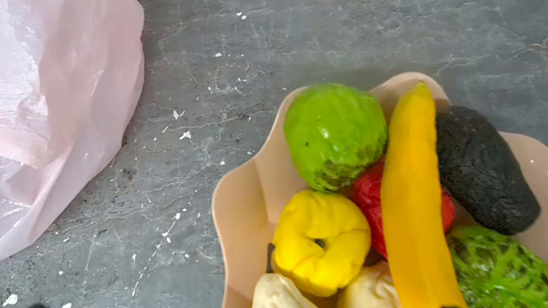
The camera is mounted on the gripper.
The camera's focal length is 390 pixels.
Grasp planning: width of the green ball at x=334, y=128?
6.9cm
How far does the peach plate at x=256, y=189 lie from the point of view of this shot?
30.5cm
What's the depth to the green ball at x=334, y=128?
25.9cm
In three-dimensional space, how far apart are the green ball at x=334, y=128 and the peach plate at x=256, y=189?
8.3cm
